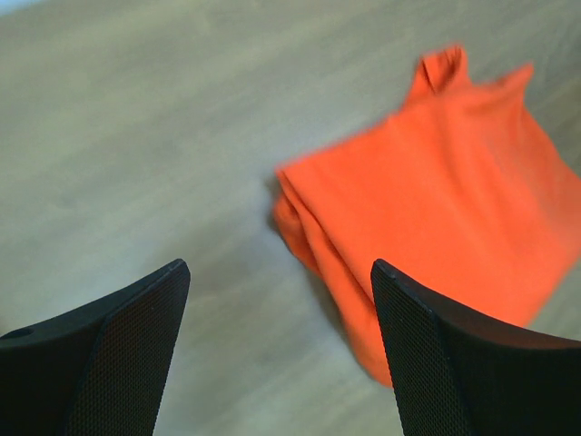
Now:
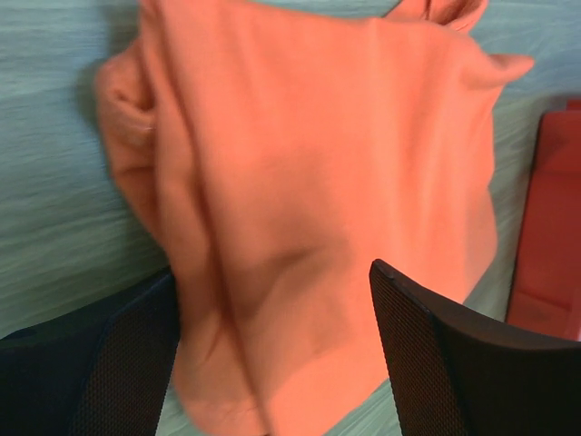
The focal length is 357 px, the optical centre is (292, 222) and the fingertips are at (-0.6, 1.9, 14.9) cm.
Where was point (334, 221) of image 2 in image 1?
[416, 237]
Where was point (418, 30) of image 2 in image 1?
[420, 107]
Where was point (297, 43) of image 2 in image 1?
[348, 156]
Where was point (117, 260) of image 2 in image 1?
[305, 292]
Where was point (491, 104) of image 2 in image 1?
[519, 108]
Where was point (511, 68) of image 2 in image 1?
[510, 83]
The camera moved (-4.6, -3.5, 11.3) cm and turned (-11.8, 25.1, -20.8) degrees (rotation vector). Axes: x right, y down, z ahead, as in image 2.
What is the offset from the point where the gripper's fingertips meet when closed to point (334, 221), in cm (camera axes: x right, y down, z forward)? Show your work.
Same point in image 1: (416, 237)
Lens distortion: small
Without the rotation = (416, 237) rotated by (11.8, -25.1, 20.8) degrees = (258, 178)
Shift in x = 258 - 334 = -76 px
Pixels from centre = 258 - 292 = -34 px
Depth = (focal length · move right - pixels from centre · move ahead) / shift = (357 · (-4.6) - (-34) · 11.3) / (-76) = (-1642.2 - (-384.2)) / (-76) = -1258 / (-76) = 16.6 cm
Right of the camera = (x - centre x) · depth / focal length = (334 - 292) · 16.6 / 357 = 2.0 cm
Down from the camera = (y - centre y) · depth / focal length = (221 - 222) · 16.6 / 357 = 0.0 cm
From the fingertips = (right, down, depth) - fingertips = (2.0, 0.0, 16.6) - (-0.6, 1.9, 14.9) = (2.6, -1.9, 1.7) cm
Between the fingers? no
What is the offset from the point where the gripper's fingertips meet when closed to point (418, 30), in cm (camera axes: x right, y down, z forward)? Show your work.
Same point in image 1: (420, 107)
Lens distortion: small
Without the rotation = (420, 107) rotated by (11.8, -25.1, 20.8) degrees = (310, 60)
Shift in x = 310 - 418 = -108 px
Pixels from centre = 310 - 292 = 18 px
Depth = (focal length · move right - pixels from centre · move ahead) / shift = (357 · (-4.6) - 18 · 11.3) / (-108) = (-1642.2 - 203.4) / (-108) = -1845.6 / (-108) = 17.1 cm
Right of the camera ≈ 6.0 cm
Down from the camera ≈ -9.4 cm
From the fingertips = (right, down, depth) - fingertips = (6.0, -9.4, 17.1) - (-0.6, 1.9, 14.9) = (6.6, -11.3, 2.2) cm
Between the fingers? no
